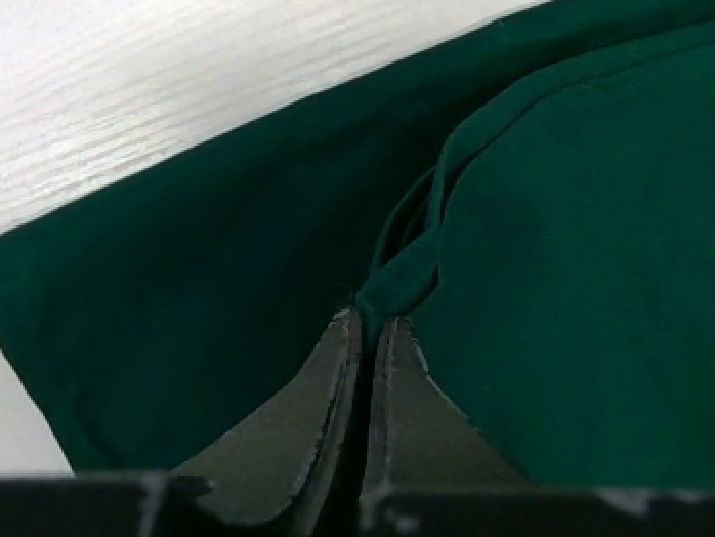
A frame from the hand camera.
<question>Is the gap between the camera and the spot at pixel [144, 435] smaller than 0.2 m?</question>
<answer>No</answer>
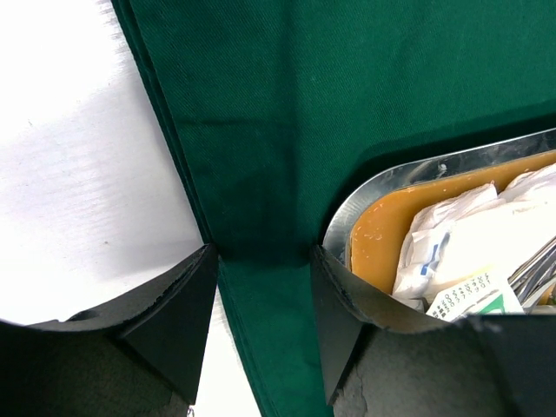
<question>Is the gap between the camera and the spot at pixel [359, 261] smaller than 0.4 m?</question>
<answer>Yes</answer>
